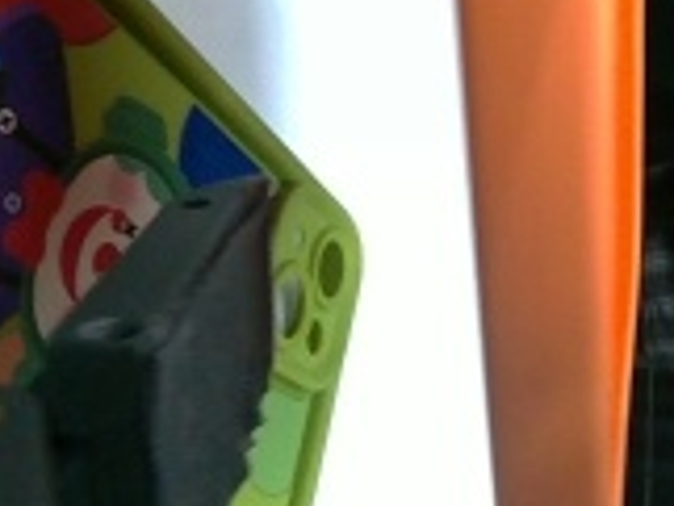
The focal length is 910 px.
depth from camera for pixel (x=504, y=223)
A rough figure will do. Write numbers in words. Eight centimetres
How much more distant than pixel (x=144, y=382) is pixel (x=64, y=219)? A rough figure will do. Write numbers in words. Six centimetres
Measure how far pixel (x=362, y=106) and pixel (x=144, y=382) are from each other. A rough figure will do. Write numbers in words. Eighteen centimetres
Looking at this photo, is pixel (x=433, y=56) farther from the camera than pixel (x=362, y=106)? Yes
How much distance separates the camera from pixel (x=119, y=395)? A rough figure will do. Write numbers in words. Seven centimetres
